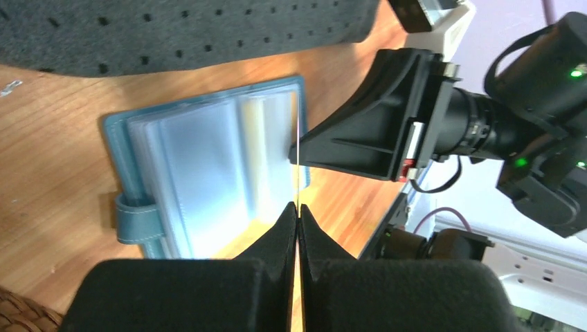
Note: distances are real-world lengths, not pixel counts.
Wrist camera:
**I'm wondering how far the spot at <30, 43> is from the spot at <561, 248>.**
Around 84.8 cm.

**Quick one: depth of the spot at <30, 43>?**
Around 10.5 cm.

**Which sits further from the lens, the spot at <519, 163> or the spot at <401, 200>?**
The spot at <401, 200>.

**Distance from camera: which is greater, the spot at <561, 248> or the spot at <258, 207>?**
The spot at <561, 248>.

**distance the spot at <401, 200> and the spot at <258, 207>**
Around 35.8 cm.

